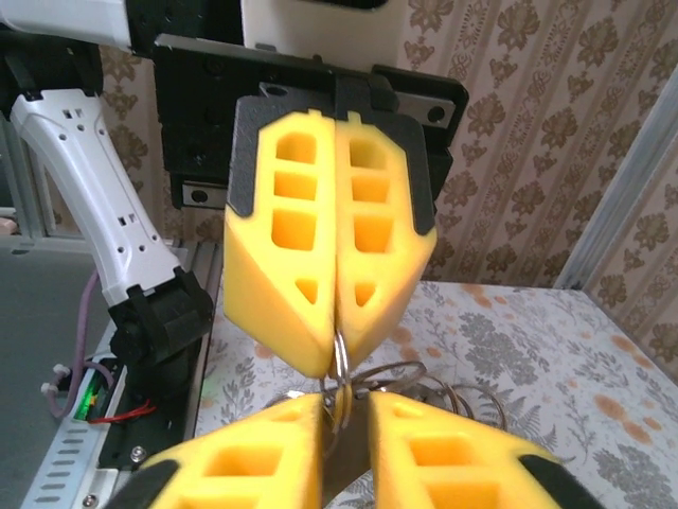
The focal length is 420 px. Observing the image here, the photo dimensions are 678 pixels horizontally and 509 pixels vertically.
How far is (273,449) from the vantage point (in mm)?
70

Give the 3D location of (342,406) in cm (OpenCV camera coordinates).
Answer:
(0.0, 3.4, 9.1)

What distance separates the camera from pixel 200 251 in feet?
2.31

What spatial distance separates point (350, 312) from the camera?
0.288 ft

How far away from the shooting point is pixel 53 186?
638 mm

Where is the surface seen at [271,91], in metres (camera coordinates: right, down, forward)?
(-0.021, -0.049, 0.123)

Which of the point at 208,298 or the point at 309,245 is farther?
the point at 208,298

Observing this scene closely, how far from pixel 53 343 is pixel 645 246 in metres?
0.95

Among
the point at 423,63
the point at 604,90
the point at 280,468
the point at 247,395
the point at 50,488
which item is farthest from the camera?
the point at 604,90

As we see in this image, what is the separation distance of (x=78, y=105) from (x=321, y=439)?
1.317 ft

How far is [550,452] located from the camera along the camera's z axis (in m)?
0.49

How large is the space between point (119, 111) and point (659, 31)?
83.8cm

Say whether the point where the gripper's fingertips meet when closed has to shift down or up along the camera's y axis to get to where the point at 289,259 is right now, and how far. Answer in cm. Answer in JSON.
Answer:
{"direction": "up", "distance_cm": 3.5}

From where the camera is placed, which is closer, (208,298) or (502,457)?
(502,457)

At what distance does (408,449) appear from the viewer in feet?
0.22

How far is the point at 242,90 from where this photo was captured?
12.5 centimetres

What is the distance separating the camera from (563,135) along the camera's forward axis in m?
0.72

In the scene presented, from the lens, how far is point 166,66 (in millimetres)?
117

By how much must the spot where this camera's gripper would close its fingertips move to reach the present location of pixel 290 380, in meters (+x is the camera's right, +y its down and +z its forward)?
(-0.065, 0.121, 0.421)

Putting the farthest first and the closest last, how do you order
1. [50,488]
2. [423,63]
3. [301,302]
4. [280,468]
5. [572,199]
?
[572,199], [423,63], [50,488], [301,302], [280,468]

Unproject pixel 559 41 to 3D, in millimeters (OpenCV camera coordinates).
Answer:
(337, -328, 632)

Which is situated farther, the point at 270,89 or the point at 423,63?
the point at 423,63

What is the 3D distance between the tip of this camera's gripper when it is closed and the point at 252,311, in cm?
3.2

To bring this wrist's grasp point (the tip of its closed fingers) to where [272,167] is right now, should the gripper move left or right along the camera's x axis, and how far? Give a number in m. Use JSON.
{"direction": "left", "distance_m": 0.018}

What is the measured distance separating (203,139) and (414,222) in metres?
0.08

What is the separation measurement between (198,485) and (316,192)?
0.212 ft
